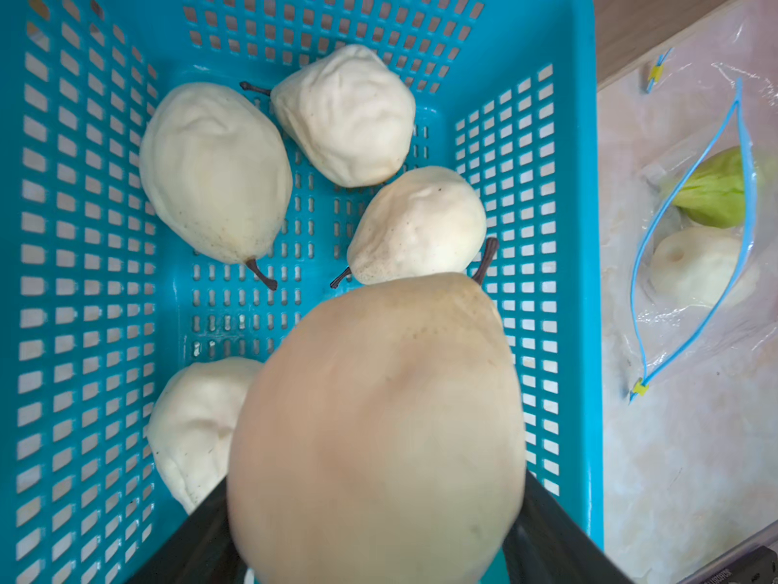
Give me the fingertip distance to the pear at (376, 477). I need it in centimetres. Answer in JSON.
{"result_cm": 3.9}

